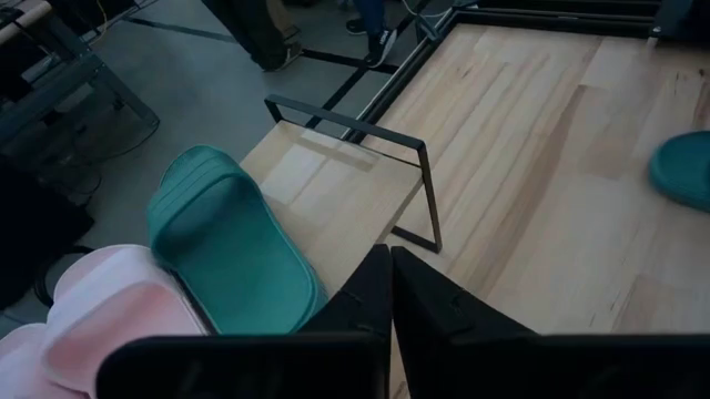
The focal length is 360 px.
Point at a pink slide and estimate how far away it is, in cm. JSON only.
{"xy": [119, 299], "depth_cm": 26.8}
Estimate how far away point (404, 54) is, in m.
2.070
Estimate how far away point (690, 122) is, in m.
0.429
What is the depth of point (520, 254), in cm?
39.7
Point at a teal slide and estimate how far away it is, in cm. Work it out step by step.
Position in the image: (220, 242)
Endpoints: (186, 285), (272, 215)
Size in the image = √((272 − 186)² + (285 − 215)²) = 111 px
Real size ≈ 8.8 cm
Depth = focal length × real size / size in the image = 360 × 8.8 / 111 = 28.5 cm
